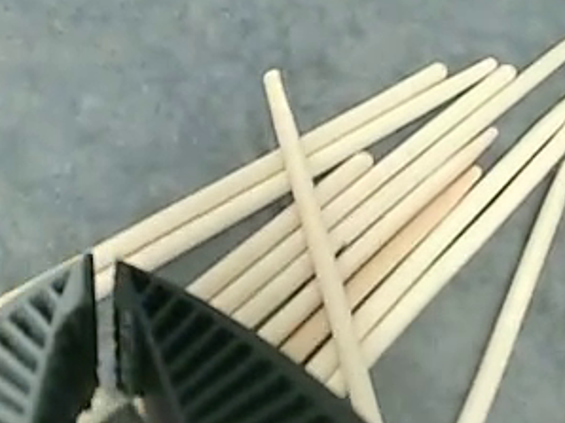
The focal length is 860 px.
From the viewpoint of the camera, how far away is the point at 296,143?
20.1 cm

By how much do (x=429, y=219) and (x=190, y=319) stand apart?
0.363 ft

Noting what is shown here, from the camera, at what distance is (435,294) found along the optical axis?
0.213 m

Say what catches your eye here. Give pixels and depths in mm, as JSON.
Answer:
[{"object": "loose chopsticks", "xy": [399, 186], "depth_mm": 211}]

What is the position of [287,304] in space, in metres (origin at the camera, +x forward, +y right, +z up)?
(0.191, 0.001, -0.020)

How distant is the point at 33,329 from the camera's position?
0.110 meters

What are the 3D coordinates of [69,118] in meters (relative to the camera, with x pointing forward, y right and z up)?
(0.181, -0.046, 0.020)

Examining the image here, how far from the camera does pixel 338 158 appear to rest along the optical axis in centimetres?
20.7

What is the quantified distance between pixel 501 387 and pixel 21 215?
0.118 metres

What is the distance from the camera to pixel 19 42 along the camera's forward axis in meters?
0.181

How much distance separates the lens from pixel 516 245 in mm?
227

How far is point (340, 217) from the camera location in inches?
7.93

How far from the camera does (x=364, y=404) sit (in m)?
0.192

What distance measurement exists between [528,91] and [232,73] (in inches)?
3.33

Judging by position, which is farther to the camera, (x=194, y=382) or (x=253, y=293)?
(x=253, y=293)

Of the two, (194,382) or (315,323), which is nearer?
(194,382)

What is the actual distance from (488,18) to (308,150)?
72mm
